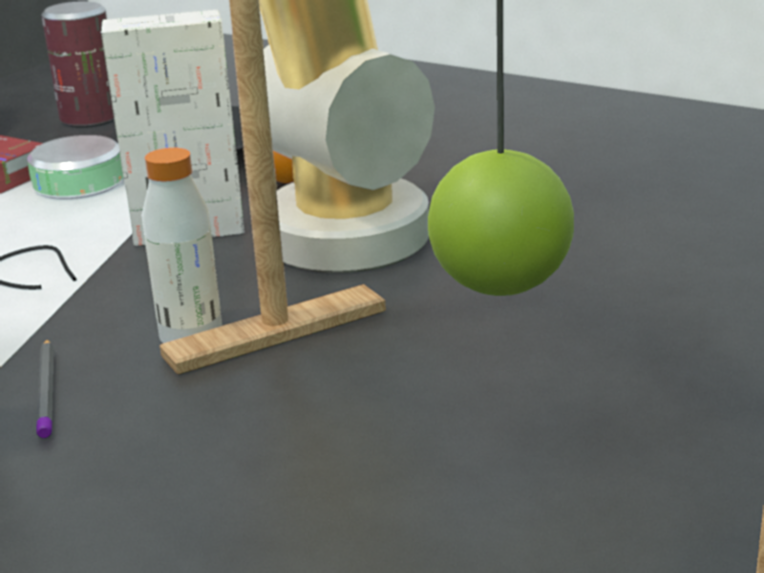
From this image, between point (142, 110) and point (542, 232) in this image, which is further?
point (142, 110)

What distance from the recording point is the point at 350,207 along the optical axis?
94.2 cm

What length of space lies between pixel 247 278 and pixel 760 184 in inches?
18.06

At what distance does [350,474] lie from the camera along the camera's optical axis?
69.4 centimetres

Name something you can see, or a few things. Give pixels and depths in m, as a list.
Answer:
- ball (500, 222): 0.522 m

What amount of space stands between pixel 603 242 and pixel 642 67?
3471 millimetres

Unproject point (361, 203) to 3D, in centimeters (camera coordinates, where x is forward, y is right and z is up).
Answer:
(94.2, -1.6, 6.4)

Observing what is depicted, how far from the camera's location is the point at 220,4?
17.157 feet

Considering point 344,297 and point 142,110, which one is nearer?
point 344,297

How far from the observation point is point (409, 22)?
15.541ft

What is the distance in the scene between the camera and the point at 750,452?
695 millimetres

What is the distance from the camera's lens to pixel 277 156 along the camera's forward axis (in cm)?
107.8

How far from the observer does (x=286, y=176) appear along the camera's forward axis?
3.576ft

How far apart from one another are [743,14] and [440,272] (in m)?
3.40

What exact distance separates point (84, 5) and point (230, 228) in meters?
0.41

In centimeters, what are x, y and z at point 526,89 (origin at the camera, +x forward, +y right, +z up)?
(134.6, 16.1, 21.9)

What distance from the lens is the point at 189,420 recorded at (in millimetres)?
755
